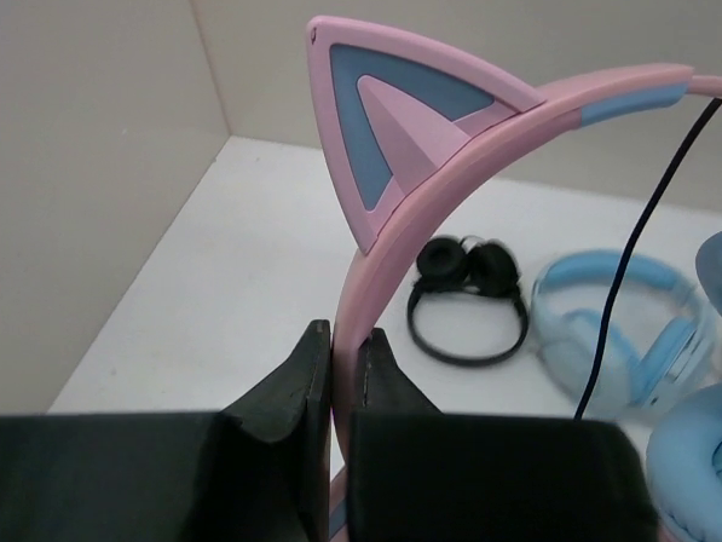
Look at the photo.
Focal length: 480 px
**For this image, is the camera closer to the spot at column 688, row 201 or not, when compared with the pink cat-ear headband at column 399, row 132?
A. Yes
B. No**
B

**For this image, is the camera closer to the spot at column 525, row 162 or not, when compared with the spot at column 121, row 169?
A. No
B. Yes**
A

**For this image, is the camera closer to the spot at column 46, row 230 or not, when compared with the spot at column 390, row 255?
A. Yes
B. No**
B

